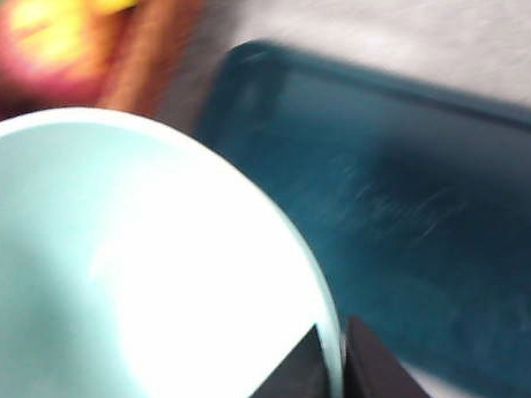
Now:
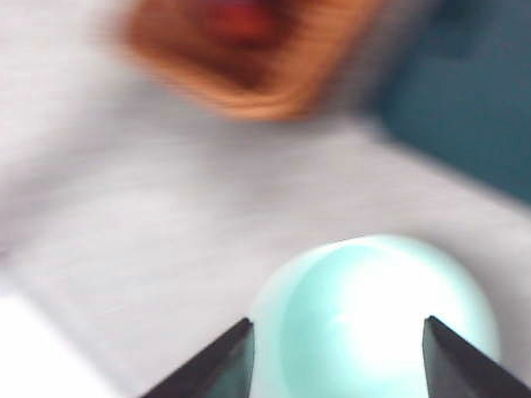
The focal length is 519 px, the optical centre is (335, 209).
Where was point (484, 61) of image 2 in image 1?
[271, 172]
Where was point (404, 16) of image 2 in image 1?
[182, 120]
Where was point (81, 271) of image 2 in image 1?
out of view
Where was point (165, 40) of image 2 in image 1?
out of view
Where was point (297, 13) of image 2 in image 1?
hidden
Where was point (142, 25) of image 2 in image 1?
out of view
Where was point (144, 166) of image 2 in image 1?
out of view
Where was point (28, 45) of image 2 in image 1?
out of view
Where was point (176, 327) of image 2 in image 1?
out of view
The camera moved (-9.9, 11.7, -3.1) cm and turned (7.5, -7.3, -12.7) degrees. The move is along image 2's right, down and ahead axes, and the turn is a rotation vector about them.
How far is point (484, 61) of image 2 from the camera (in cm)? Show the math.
Match in image 1: (271, 172)
Lens distortion: small
With the camera's turn undone = (271, 172) rotated by (-7.5, 7.3, 12.7) degrees = (339, 234)
Disparity in y = 234 - 61 = 173 px
Pixels from centre = 234 - 209 = 25 px
Depth = (focal length * move down - pixels from centre * move ahead) / disparity = (519 * 11.7 - 25 * (-3.1)) / 173 = (6072.3 - (-77.5)) / 173 = 6149.8 / 173 = 35.5 cm
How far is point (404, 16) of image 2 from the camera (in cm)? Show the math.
Match in image 1: (182, 120)
Lens distortion: small
With the camera's turn undone = (182, 120) rotated by (-7.5, 7.3, 12.7) degrees = (268, 167)
Disparity in y = 167 - 16 = 151 px
Pixels from centre = 167 - 209 = -42 px
Depth = (focal length * move down - pixels from centre * move ahead) / disparity = (519 * 11.7 - (-42) * (-3.1)) / 151 = (6072.3 - 130.2) / 151 = 5942.1 / 151 = 39.4 cm
